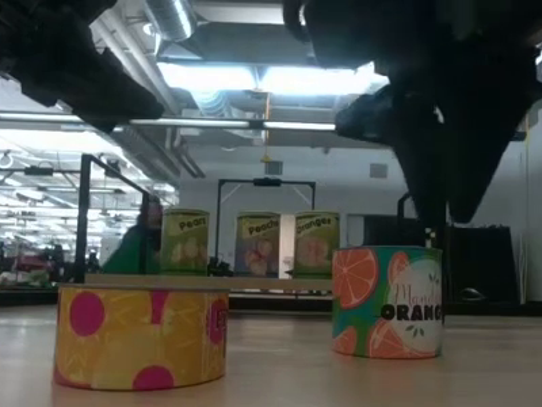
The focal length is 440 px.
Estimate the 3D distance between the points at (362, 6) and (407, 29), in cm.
3.6
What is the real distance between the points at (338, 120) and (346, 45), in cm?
8.5
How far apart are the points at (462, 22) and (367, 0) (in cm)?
5.7
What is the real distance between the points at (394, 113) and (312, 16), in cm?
7.2
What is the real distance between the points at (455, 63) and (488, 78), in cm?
1.9
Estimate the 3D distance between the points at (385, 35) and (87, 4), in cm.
25.4
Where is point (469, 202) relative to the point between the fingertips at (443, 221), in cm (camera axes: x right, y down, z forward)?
0.9, -0.9, -1.4
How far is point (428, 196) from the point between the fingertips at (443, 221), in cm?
2.1
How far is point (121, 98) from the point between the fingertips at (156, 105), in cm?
2.5
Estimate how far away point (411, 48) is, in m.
0.24
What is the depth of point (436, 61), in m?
0.24
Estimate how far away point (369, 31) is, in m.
0.23
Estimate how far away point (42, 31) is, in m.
0.29
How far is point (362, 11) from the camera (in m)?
0.21
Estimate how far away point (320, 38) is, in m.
0.24
